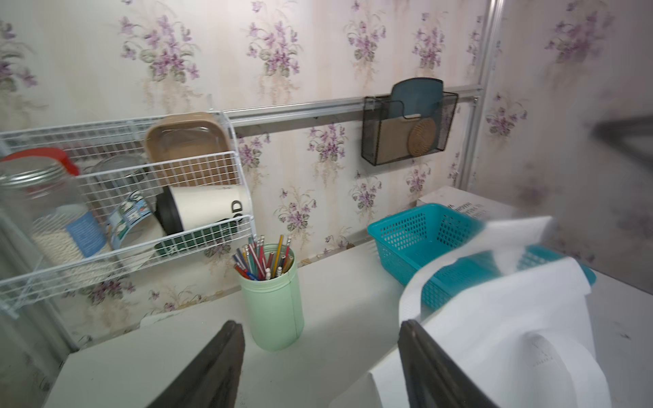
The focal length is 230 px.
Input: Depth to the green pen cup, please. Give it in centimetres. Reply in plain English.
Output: Approximately 38 cm.
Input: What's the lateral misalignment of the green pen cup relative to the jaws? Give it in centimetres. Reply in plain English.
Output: My estimate is 8 cm left.
